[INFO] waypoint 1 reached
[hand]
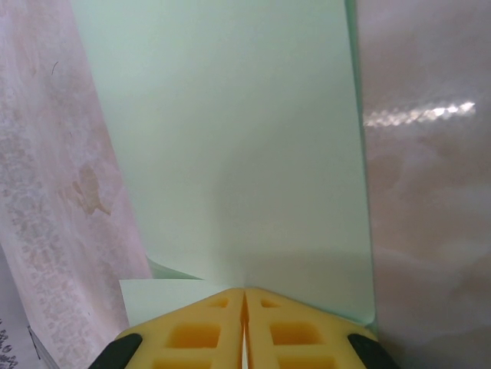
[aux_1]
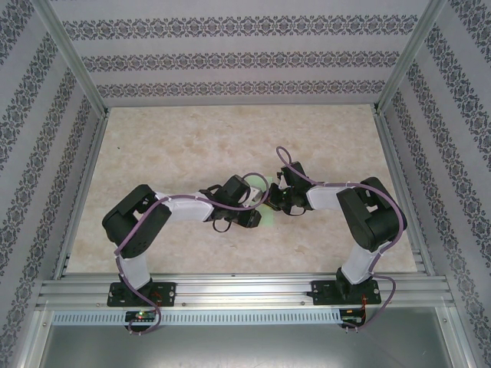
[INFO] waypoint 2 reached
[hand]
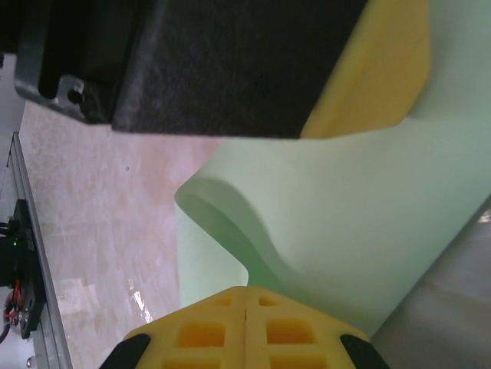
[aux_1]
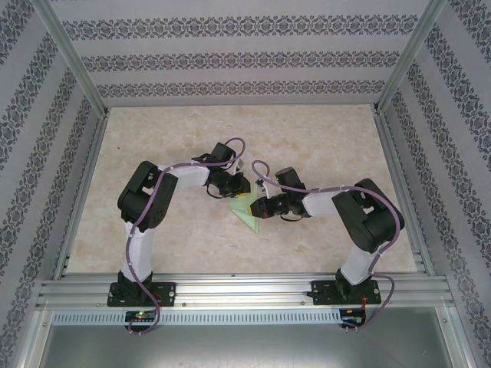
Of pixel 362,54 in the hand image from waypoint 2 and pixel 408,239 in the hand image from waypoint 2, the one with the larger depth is pixel 408,239 in the hand image from waypoint 2.
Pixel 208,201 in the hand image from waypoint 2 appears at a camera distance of 14.3 centimeters.
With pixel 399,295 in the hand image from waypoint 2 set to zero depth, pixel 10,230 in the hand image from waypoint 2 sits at 29.4 centimeters.
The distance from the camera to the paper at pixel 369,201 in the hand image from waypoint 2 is 9.2 centimeters.
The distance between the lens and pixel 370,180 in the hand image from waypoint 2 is 9.3 centimeters.
